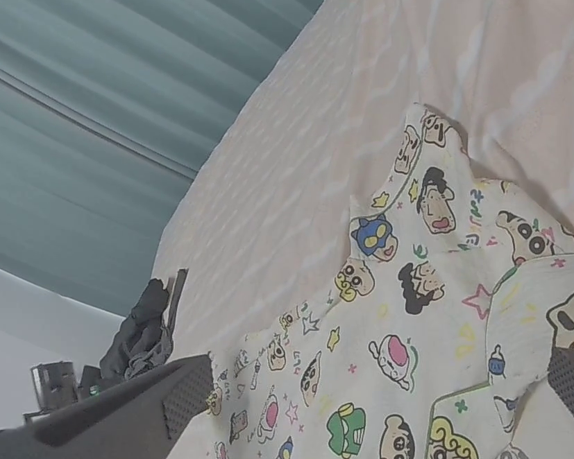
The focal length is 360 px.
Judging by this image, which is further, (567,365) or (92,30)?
(92,30)

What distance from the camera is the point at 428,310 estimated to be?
10.16 inches

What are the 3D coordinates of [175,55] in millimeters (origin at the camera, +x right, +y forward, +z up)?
(-511, 1450, 728)

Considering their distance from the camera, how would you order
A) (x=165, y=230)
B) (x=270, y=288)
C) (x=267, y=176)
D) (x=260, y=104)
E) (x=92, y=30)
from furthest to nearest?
(x=165, y=230)
(x=92, y=30)
(x=260, y=104)
(x=267, y=176)
(x=270, y=288)

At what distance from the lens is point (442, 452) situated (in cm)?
19.1

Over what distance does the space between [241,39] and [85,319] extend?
7.525 feet

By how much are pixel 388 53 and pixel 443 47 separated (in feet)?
0.583

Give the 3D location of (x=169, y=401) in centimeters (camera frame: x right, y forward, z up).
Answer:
(-2.8, 8.2, -4.0)

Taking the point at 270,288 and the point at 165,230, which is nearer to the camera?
the point at 270,288

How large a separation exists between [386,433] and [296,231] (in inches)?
12.43

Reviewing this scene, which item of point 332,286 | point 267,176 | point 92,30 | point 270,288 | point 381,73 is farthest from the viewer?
point 92,30

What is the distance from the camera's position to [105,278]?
241.8cm

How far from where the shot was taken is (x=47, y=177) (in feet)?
6.053

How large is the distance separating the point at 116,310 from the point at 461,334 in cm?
287.9

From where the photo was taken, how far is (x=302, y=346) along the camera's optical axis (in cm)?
39.2

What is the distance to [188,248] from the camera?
116.3 centimetres

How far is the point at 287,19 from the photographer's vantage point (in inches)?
52.97

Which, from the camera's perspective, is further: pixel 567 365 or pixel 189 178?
pixel 189 178

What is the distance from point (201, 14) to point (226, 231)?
101.0cm

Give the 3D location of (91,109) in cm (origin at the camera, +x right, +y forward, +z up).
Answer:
(-95.4, 160.4, 53.7)

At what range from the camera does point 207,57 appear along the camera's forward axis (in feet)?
4.795

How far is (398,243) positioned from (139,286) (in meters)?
2.471

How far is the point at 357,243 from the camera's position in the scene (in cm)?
34.4
